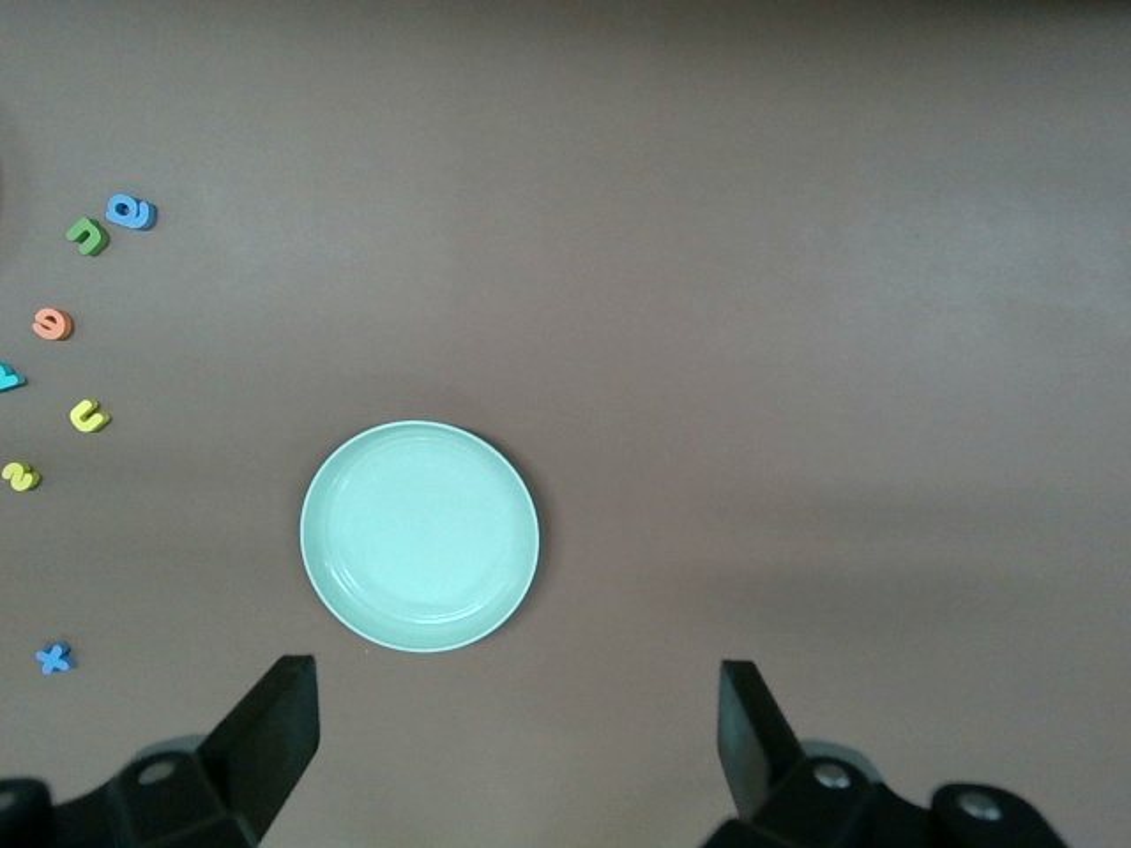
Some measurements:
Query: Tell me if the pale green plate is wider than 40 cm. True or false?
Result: False.
